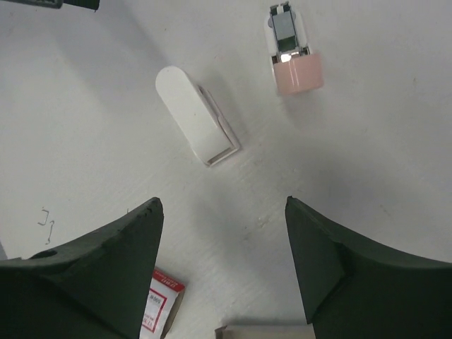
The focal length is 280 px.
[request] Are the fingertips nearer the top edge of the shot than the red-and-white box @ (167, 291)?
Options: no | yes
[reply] yes
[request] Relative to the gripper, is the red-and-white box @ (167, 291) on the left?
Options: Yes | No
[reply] Yes
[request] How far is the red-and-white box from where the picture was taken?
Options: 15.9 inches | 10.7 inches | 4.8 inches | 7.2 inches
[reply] 7.2 inches
